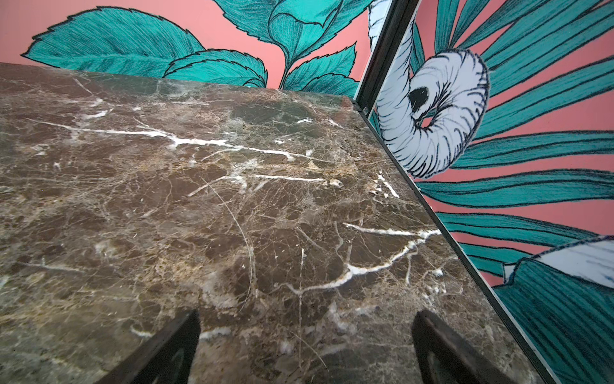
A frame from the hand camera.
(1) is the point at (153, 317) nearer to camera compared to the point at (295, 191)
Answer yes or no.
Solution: Yes
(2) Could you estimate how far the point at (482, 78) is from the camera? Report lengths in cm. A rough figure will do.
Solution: Approximately 27 cm
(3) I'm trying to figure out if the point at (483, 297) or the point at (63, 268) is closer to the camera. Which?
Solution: The point at (63, 268)
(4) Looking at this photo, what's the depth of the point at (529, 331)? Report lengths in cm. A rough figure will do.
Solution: Approximately 24 cm
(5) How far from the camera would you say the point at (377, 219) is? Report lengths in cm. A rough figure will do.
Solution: Approximately 24 cm
